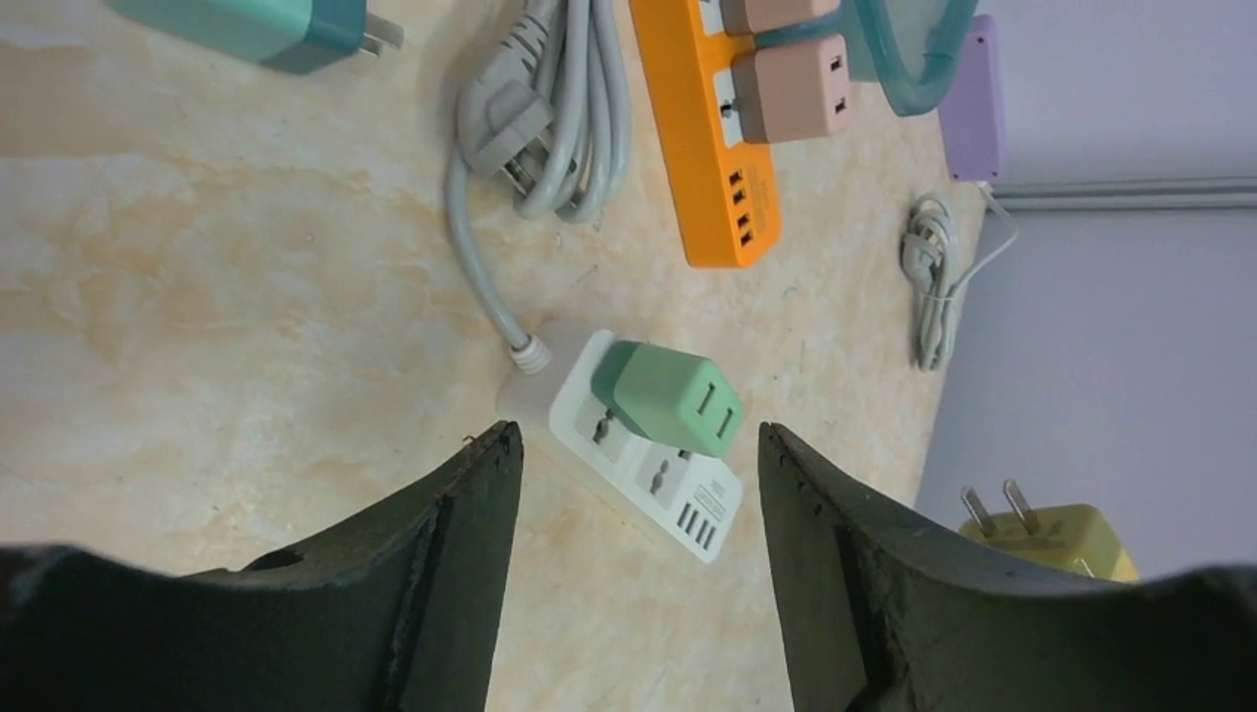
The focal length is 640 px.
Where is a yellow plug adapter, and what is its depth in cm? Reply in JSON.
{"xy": [1062, 537], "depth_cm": 16.9}
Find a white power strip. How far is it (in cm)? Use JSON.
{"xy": [669, 488], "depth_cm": 30.2}
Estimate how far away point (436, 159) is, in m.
0.223
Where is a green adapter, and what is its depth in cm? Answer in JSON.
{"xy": [661, 386], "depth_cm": 23.2}
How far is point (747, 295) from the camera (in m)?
0.393
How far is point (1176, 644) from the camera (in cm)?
3.8
